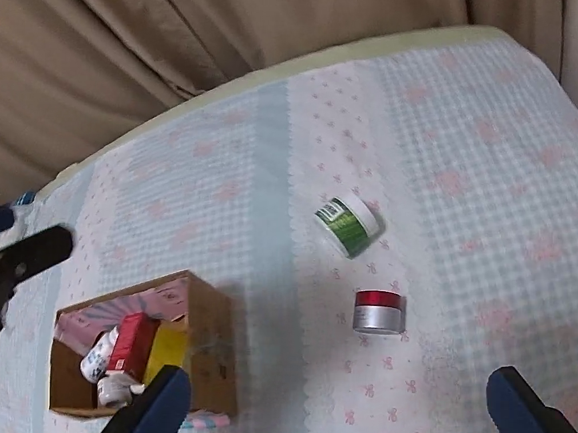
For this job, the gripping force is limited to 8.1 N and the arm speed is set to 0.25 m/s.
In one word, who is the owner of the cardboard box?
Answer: Unknown
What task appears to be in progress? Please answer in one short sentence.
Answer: The gripper appears to be collecting small items from a patterned cloth and placing them in a cardboard box.
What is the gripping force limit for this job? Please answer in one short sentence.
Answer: The gripping force limit is 8.1 N.
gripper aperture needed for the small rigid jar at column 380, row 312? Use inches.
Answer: 2.1 in
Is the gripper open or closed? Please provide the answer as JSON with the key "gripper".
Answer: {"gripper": "open"}
